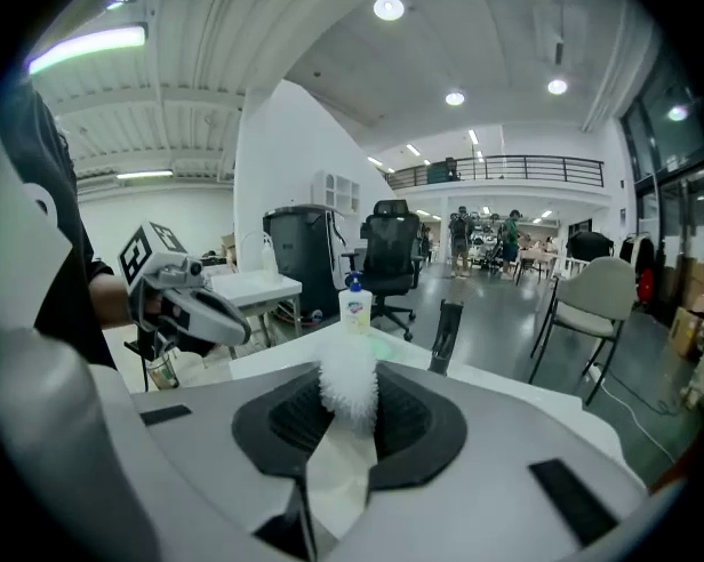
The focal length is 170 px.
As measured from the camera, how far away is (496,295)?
231.7 centimetres

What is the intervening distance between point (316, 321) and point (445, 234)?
5582 millimetres

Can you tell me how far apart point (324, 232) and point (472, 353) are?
1579mm

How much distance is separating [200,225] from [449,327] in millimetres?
5150

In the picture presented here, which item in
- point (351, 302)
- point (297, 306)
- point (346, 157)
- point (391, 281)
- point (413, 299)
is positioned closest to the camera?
point (351, 302)

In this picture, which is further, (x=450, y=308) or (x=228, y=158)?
(x=228, y=158)

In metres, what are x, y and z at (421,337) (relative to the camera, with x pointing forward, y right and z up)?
(1.337, 0.572, -0.472)

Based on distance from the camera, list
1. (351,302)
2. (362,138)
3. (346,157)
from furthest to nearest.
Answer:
(362,138)
(346,157)
(351,302)

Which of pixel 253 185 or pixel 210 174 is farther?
pixel 210 174

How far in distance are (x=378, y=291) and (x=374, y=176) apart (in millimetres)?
3783

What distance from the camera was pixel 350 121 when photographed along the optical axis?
5.578 metres

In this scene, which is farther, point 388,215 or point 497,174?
point 497,174

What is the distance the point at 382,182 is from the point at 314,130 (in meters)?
2.289

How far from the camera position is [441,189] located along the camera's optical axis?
513.4 cm

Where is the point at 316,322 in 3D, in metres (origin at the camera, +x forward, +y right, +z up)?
(1.512, -0.324, -0.377)

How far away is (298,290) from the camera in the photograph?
102.4 centimetres

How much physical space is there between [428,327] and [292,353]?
1.391 meters

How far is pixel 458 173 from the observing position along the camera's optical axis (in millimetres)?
4895

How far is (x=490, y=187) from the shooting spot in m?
4.129

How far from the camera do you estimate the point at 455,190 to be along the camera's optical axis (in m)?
4.881

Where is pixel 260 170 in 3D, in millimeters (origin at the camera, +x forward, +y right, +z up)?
(1381, -901, 1069)

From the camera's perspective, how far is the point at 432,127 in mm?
4548

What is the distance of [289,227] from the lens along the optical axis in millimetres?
1380
